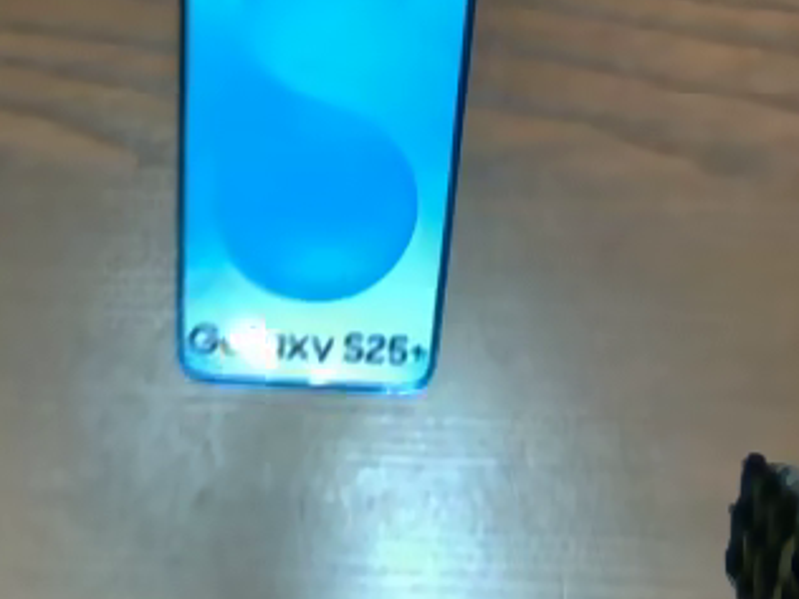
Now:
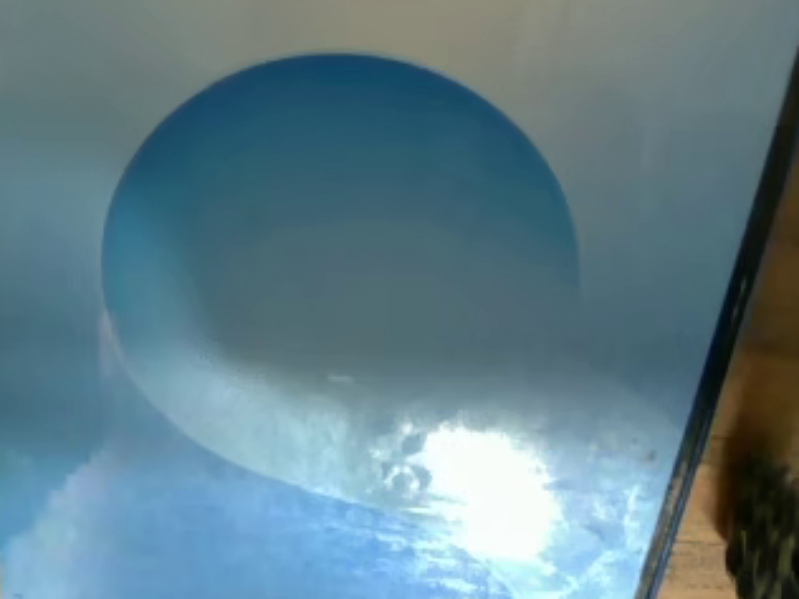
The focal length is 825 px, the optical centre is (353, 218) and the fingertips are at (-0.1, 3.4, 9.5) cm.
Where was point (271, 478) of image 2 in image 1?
[303, 92]
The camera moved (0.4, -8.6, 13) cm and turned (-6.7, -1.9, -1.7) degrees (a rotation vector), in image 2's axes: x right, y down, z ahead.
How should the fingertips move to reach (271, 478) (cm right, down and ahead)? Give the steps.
Same point in image 1: (303, 92)
Lens distortion: small
Corrected for the turn = (303, 92) rotated by (6.7, 1.9, 1.7) degrees = (335, -10)
Disparity in y = -10 − 478 = -488 px
Pixels from centre = -10 − 218 = -228 px
Depth = (focal length × move down − pixels from centre × move ahead) / disparity = (825 × (-8.6) − (-228) × 13) / (-488) = (-7095 − (-2964)) / (-488) = -4131 / (-488) = 8.5 cm
Right of the camera = (x − centre x) × depth / focal length = (271 − 353) × 8.5 / 825 = -0.8 cm
Down from the camera = (y − centre y) × depth / focal length = (478 − 218) × 8.5 / 825 = 2.7 cm
From the fingertips = (right, down, depth) − fingertips = (-0.8, 2.7, 8.5) − (-0.1, 3.4, 9.5) = (-0.7, -0.7, -1.0) cm
Would the fingertips close on that exact spot? maybe
